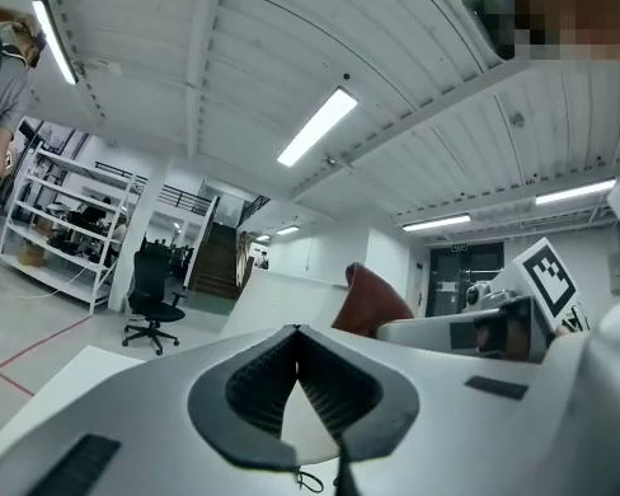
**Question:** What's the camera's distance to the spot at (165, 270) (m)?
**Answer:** 1.979

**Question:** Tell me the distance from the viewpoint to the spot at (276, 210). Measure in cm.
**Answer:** 465.0

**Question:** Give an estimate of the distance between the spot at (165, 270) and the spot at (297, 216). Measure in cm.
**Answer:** 338.6

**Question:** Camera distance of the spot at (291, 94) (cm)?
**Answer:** 159.9

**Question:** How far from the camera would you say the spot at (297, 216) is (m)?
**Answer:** 4.838

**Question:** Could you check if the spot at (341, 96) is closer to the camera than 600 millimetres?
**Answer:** No

